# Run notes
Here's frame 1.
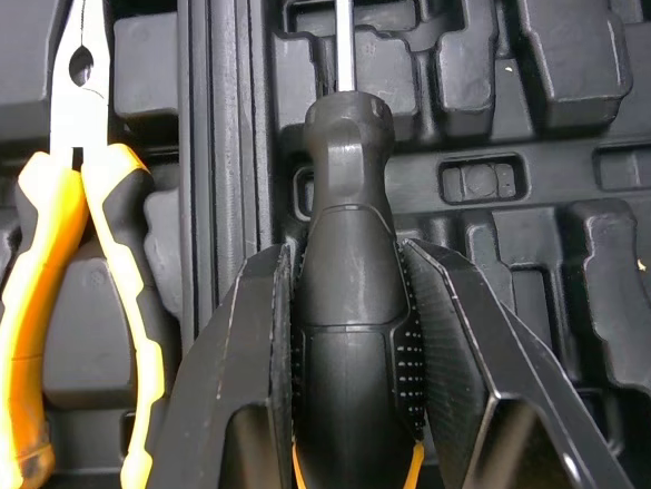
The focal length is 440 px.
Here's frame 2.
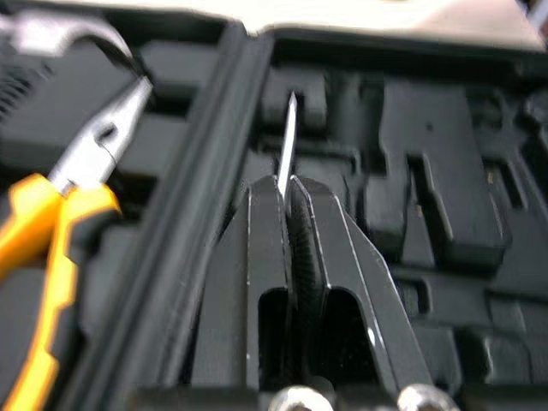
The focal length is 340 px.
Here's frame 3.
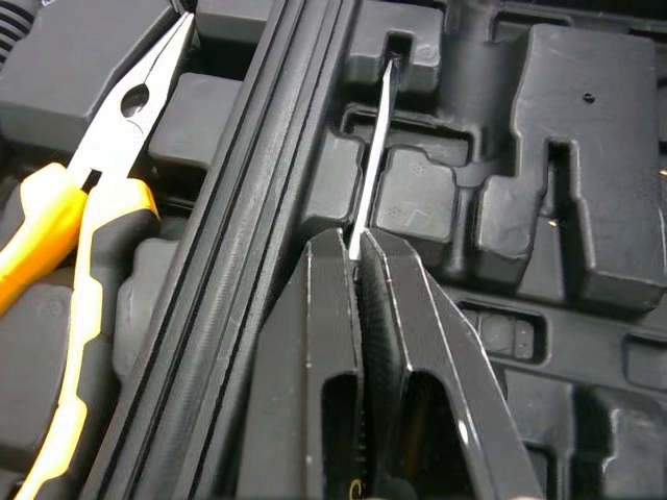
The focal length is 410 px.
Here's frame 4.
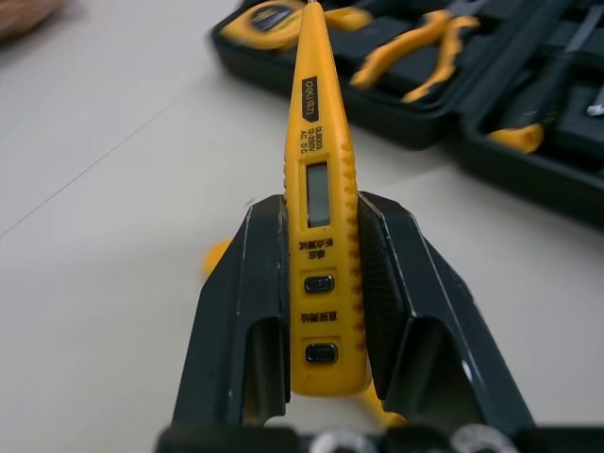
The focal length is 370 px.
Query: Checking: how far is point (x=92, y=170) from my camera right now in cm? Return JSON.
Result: {"value_cm": 30.0}
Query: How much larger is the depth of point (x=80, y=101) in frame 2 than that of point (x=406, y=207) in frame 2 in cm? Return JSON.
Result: {"value_cm": 2.7}
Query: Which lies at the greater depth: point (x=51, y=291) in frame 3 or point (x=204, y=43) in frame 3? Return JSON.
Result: {"value": "point (x=204, y=43) in frame 3"}
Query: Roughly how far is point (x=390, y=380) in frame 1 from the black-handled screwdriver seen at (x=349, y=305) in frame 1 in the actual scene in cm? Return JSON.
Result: {"value_cm": 1.4}
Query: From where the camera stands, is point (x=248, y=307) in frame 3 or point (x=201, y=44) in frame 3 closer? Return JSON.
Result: {"value": "point (x=248, y=307) in frame 3"}
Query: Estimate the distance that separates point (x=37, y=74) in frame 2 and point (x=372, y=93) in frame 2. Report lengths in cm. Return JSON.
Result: {"value_cm": 15.9}
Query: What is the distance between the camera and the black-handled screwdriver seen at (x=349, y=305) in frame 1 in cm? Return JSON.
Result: {"value_cm": 7.7}
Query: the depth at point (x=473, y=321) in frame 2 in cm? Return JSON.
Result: {"value_cm": 10.9}
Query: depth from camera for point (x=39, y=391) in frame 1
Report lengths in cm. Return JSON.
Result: {"value_cm": 12.7}
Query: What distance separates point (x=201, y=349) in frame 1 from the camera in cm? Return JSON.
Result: {"value_cm": 6.3}
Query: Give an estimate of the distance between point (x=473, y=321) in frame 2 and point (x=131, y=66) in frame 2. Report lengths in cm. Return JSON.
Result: {"value_cm": 18.0}
